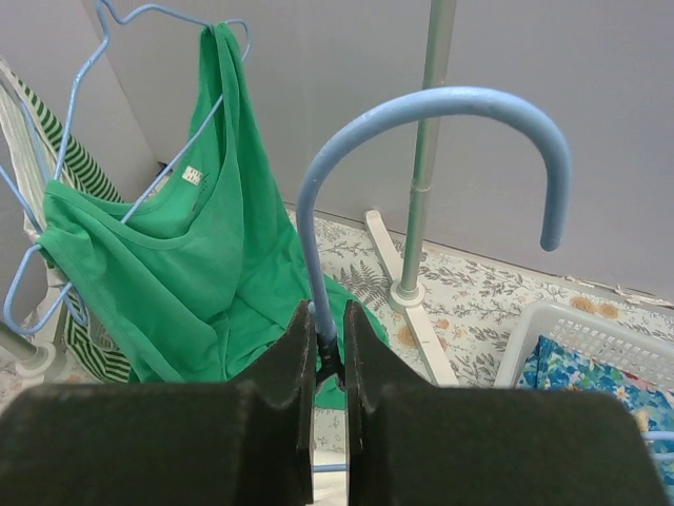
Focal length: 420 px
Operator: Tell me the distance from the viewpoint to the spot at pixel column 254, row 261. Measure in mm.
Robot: 692 mm.
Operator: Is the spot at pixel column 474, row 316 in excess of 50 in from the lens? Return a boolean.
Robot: False
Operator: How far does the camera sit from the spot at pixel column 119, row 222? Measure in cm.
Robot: 33 cm.
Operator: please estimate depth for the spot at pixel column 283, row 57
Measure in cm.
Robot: 61 cm.
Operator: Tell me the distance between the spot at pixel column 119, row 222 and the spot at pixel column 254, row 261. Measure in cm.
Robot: 36 cm.
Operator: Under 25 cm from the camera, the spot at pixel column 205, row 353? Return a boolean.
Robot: False
